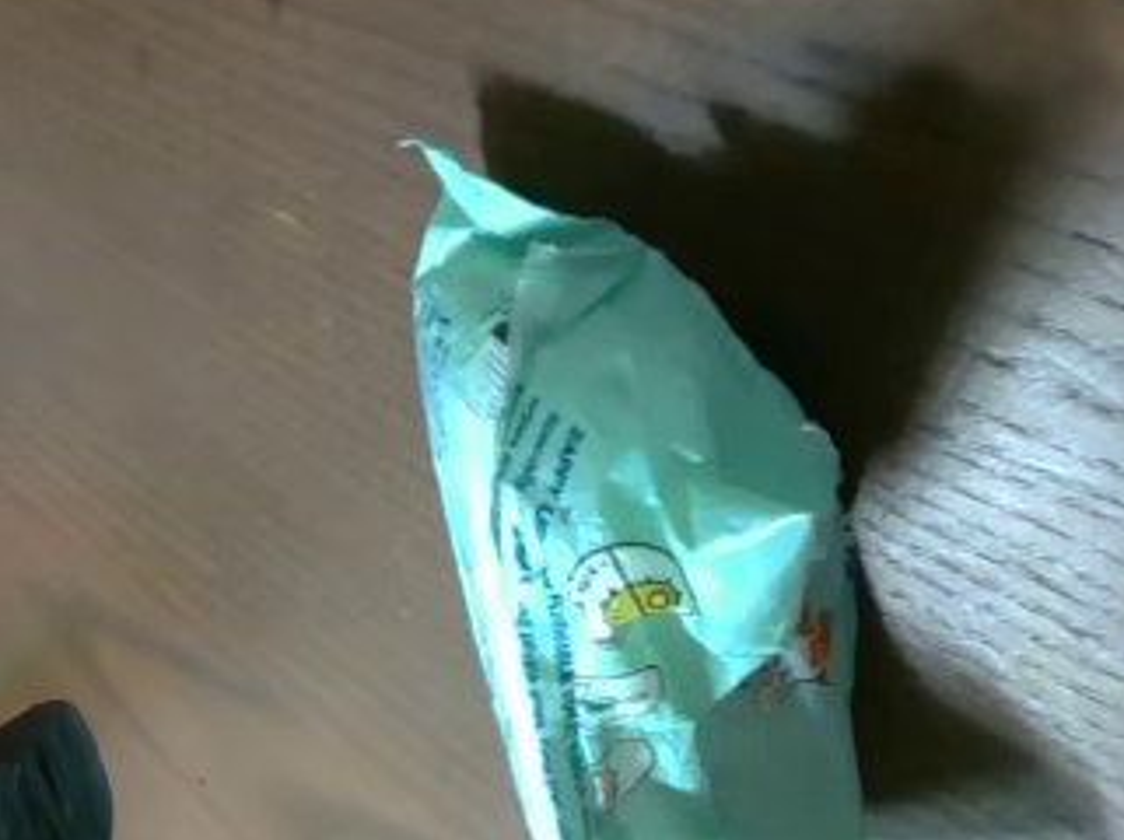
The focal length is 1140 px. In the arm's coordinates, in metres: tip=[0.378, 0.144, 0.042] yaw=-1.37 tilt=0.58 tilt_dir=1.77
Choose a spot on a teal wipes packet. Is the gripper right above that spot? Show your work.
Teal wipes packet: pixel (632, 456)
Spot straight below the gripper: (854, 537)
Gap right in the picture ≈ -0.019 m
Gap up in the picture ≈ 0.012 m
Picture right, in the arm's axes = (cos(yaw), sin(yaw)) = (cos(-1.37), sin(-1.37)) = (0.199, -0.980)
Picture up, in the arm's axes = (-sin(yaw), cos(yaw)) = (0.980, 0.199)
Move = gap right × picture right + gap up × picture up = -0.019 × (0.199, -0.980) + 0.012 × (0.980, 0.199) = (0.008, 0.021) m
Goal = tip + move = (0.378, 0.144) + (0.008, 0.021) = (0.386, 0.165) m
Distance to move = √(0.008² + 0.021²) = 0.022 m
Lined up (within 0.02 m)? 0.022 ≥ 0.02, so no
